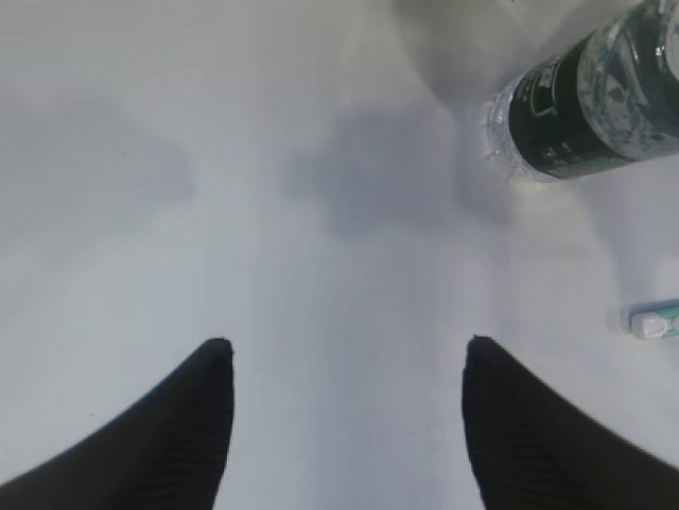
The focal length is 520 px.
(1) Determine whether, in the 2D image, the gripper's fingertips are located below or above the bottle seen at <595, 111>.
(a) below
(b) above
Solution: (a) below
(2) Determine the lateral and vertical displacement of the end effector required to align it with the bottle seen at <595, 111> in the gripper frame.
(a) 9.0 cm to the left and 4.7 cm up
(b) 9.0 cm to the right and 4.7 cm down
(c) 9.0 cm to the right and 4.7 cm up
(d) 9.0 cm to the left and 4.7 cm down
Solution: (c) 9.0 cm to the right and 4.7 cm up
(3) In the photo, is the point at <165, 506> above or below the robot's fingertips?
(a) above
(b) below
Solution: (b) below
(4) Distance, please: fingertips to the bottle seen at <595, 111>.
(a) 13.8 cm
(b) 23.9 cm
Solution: (a) 13.8 cm
